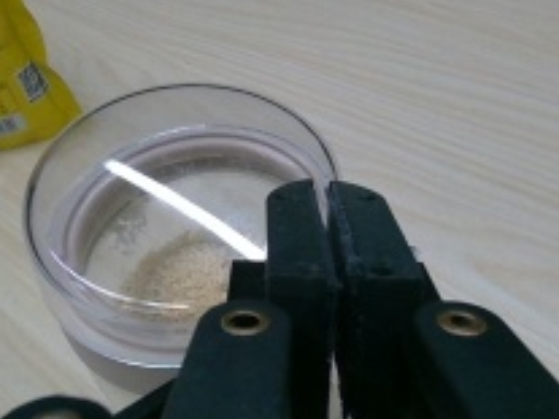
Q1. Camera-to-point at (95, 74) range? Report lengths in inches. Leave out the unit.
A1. 14.5

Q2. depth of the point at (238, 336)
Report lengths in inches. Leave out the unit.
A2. 2.7

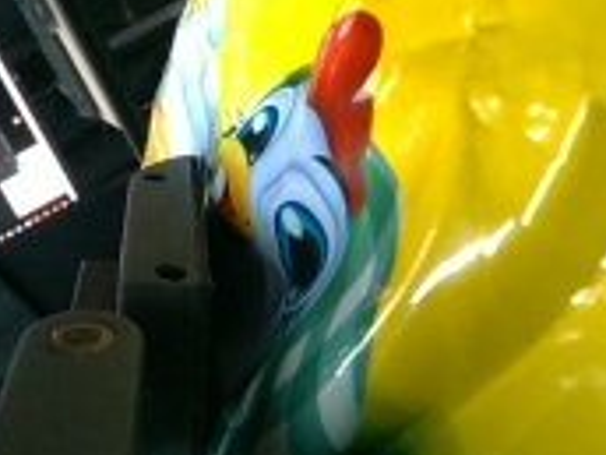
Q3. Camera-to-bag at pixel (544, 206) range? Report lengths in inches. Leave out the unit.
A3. 2.3

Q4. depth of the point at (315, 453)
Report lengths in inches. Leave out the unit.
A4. 2.9

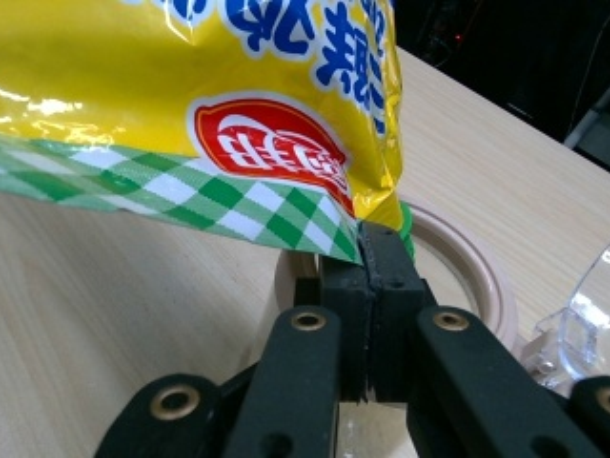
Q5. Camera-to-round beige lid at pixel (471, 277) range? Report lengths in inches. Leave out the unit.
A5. 5.7

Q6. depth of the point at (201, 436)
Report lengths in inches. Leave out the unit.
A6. 2.1

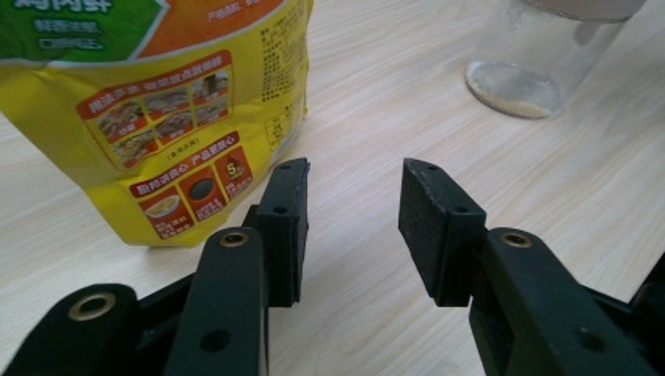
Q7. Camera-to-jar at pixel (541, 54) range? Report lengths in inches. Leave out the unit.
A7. 8.9

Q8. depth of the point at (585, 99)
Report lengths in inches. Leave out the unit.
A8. 11.1

